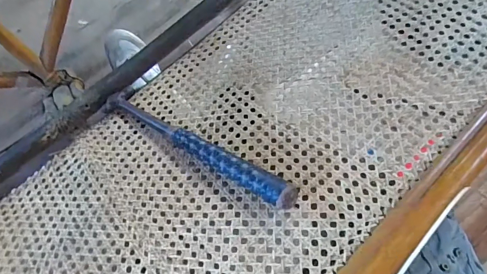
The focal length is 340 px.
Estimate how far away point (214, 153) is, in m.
0.41
